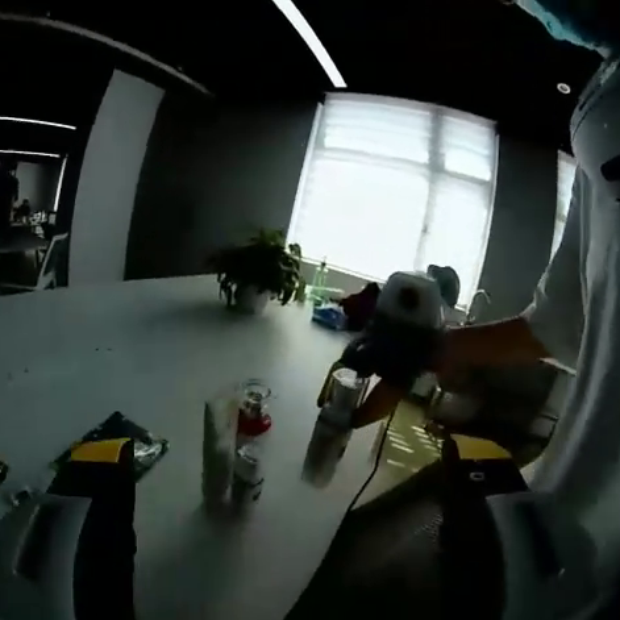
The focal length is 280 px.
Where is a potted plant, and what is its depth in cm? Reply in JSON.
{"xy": [257, 271], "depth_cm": 100.5}
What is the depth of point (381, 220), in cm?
222.6
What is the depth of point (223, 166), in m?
2.69
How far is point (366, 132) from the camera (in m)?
2.10
